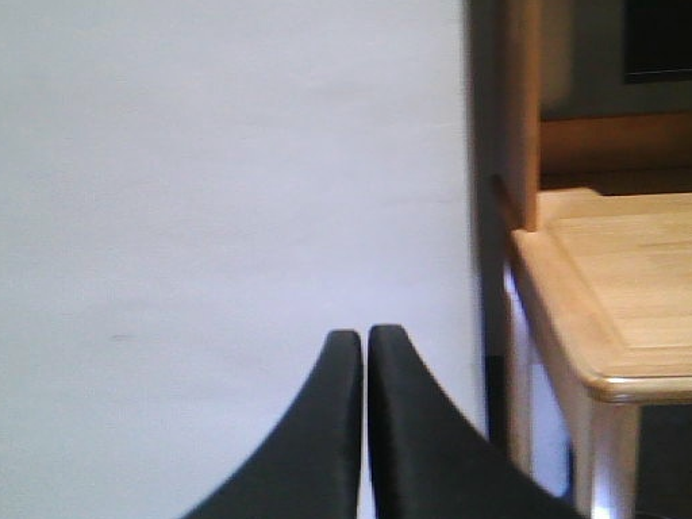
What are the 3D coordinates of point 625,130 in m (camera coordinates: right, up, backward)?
(0.399, 0.185, -0.945)

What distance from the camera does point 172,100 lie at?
0.758 meters

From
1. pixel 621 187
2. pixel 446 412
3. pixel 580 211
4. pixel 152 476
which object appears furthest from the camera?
pixel 152 476

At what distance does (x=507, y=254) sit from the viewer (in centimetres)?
83.7

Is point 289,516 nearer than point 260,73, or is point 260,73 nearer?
point 289,516

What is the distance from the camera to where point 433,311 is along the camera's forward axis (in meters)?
0.840

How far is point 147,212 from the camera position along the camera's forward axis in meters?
0.816

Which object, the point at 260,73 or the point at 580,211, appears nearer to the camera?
the point at 260,73

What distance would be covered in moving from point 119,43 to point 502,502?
76.1cm

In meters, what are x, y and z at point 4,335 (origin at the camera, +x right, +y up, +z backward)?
(-0.440, -0.097, -0.896)

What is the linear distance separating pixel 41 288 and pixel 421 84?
0.536 metres

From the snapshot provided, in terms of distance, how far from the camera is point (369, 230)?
2.642ft

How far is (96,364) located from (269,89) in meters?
0.435

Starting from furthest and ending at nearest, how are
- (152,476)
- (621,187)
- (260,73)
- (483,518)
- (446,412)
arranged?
(152,476)
(621,187)
(260,73)
(446,412)
(483,518)

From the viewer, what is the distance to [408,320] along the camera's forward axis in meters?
0.849

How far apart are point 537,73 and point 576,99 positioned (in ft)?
1.002

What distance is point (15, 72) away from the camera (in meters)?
0.751

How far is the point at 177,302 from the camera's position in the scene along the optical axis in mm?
863

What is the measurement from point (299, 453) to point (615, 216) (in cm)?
79.5

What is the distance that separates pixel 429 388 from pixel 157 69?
72.2 cm

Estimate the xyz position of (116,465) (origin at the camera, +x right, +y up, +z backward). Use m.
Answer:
(-0.316, -0.283, -0.969)

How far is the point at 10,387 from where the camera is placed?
92.8 centimetres

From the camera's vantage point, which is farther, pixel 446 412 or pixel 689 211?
pixel 689 211
